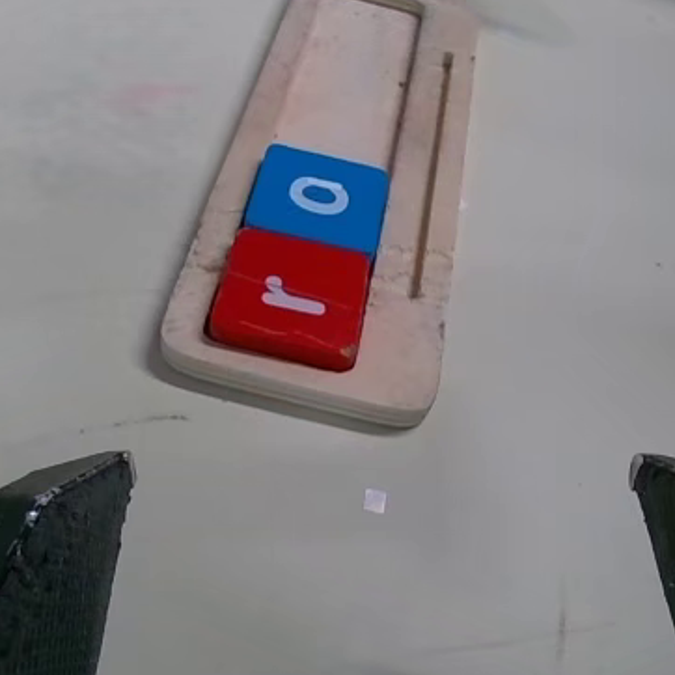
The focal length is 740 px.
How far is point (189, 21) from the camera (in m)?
0.234
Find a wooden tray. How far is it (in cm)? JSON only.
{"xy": [368, 68], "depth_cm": 22.9}
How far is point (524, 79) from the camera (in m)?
0.249
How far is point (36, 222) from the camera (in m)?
0.177
